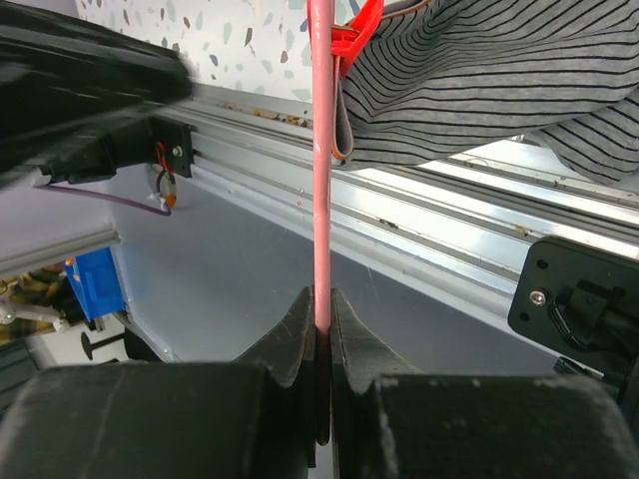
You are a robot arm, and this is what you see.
From the viewpoint of this photo, pixel [596, 375] is 13.9 centimetres away.
From the viewpoint of this photo, the underwear near [479, 81] is 19.3 centimetres away.
From the viewpoint of this photo, pixel [590, 74] is 18.0 centimetres away.
From the viewpoint of this photo, pixel [176, 282] is 68.5 centimetres away.
From the viewpoint of this photo, pixel [124, 170] is 68.0 centimetres away.
